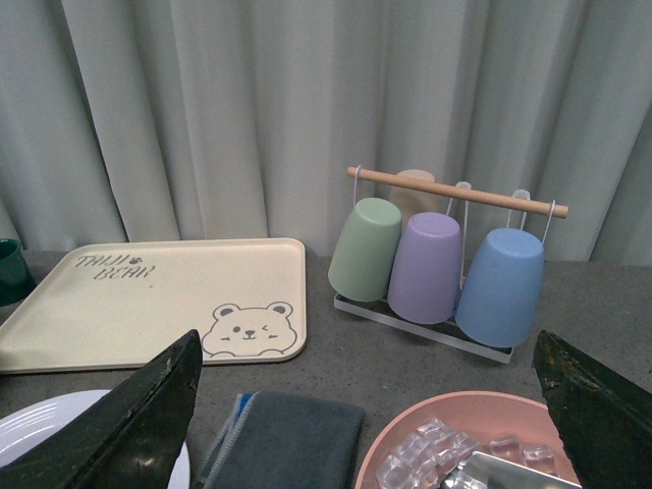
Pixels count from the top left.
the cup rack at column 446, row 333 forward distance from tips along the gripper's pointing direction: 29.2 cm
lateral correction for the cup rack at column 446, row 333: Right
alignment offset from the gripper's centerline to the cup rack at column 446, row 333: Right 13.4 cm, down 25.9 cm
